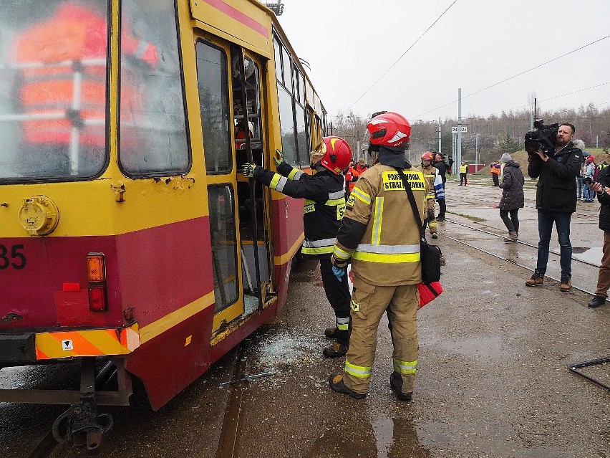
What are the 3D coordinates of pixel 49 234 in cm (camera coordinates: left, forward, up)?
(131, 239, -3)

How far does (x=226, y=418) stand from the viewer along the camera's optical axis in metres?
3.29

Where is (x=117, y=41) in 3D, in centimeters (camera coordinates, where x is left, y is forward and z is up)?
(100, 249, 100)

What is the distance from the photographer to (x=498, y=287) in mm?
6387

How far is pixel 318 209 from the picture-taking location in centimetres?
426

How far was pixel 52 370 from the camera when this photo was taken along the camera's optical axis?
4.09 metres

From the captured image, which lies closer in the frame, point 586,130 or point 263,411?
point 263,411

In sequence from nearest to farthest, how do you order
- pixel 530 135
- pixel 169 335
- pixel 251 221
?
pixel 169 335 < pixel 251 221 < pixel 530 135

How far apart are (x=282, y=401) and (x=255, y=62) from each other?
298 centimetres

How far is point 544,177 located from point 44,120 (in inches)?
221

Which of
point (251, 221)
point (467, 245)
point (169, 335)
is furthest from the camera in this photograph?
point (467, 245)

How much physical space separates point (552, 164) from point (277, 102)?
11.2ft

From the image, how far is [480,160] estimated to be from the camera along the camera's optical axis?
2933 inches

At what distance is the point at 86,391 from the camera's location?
2.55 meters

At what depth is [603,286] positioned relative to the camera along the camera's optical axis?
5.43 metres

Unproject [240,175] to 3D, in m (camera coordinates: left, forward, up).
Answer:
(0.59, 4.33, 0.50)

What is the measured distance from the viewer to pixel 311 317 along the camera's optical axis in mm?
5484

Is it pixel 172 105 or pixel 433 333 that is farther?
pixel 433 333

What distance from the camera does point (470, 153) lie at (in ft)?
257

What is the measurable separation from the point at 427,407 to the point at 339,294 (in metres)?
1.29

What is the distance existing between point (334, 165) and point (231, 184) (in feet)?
3.14

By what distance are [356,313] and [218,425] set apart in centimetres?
123

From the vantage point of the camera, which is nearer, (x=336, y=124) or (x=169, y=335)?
(x=169, y=335)
